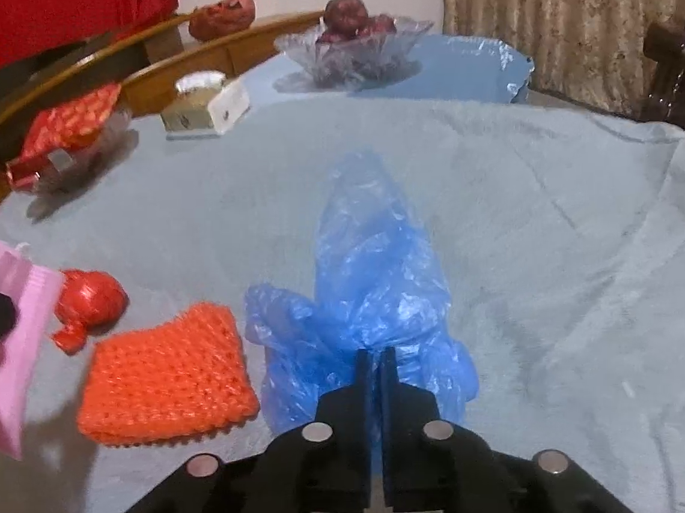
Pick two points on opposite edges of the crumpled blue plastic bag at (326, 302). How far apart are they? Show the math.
Real span ≈ 7.7 cm
Edges: (246, 317), (445, 280)
Span in the image = √((445 - 246)² + (317 - 280)²) = 202 px
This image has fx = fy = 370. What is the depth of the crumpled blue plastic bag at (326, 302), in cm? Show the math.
Distance from the camera = focal length × real span / span in the image = 370 × 7.7 / 202 = 14.1 cm
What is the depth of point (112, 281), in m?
0.23
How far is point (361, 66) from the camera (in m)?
0.51
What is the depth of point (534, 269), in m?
0.23
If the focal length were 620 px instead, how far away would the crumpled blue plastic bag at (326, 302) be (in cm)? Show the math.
Distance from the camera = focal length × real span / span in the image = 620 × 7.7 / 202 = 23.6 cm
